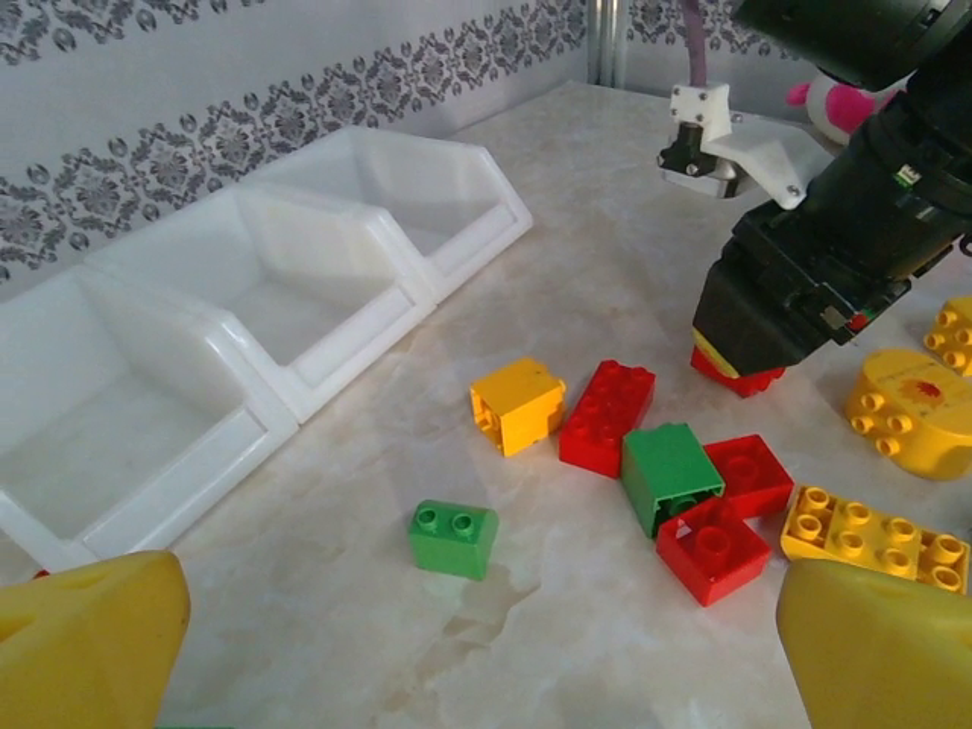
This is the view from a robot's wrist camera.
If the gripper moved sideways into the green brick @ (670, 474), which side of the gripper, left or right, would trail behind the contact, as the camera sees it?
left
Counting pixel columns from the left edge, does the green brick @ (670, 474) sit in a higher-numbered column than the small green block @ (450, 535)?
yes
